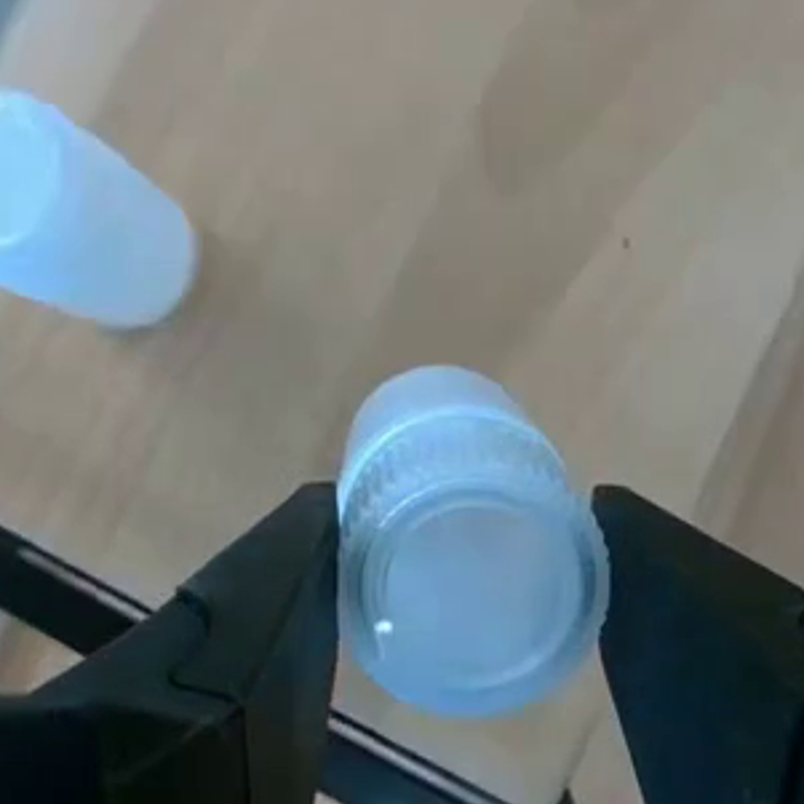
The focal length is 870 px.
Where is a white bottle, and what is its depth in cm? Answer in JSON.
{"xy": [30, 207], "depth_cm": 14.1}
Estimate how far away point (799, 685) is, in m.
0.06
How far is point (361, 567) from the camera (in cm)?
9.2
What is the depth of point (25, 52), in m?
0.21
